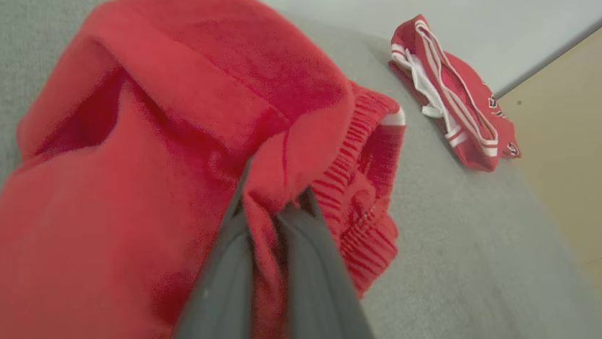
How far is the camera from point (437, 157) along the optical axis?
357 mm

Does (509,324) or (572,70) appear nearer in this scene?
(509,324)

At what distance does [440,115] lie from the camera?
15.31 inches

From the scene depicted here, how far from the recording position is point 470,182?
375mm

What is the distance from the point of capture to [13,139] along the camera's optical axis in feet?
0.422

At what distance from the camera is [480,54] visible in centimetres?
92.4

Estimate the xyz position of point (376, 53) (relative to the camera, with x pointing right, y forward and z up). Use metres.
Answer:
(0.094, 0.436, 0.146)

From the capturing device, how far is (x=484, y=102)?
1.479 feet

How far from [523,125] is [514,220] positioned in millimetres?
920

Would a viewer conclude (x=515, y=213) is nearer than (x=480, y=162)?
No

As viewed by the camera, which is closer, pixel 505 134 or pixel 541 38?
pixel 505 134

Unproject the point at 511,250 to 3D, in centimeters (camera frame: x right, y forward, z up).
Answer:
(20.5, 35.5, -7.9)

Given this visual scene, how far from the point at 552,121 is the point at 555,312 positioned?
37.96 inches

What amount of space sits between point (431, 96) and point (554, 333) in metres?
0.254

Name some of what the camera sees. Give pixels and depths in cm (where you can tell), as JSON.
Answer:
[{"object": "red jersey", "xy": [453, 96], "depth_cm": 38.8}, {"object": "crumpled red garment", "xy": [129, 168]}]

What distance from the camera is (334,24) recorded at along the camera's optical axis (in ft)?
2.007

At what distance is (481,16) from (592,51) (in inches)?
20.19

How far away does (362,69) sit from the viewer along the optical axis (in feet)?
1.229
